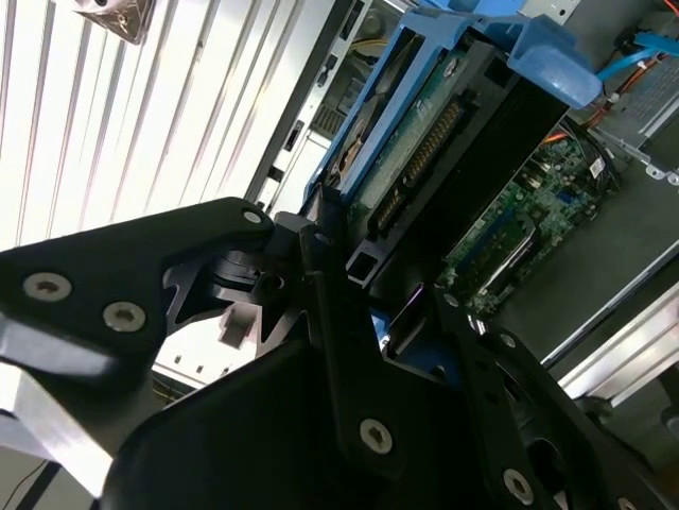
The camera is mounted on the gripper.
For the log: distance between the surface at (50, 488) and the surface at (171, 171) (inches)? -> 53.6 in
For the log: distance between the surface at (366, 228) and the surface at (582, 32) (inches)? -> 17.2 in
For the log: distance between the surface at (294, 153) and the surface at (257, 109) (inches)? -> 7.2 in
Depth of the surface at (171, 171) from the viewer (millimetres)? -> 538 mm
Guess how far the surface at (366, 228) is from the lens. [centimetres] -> 12.8 cm
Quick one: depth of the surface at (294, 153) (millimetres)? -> 341 mm
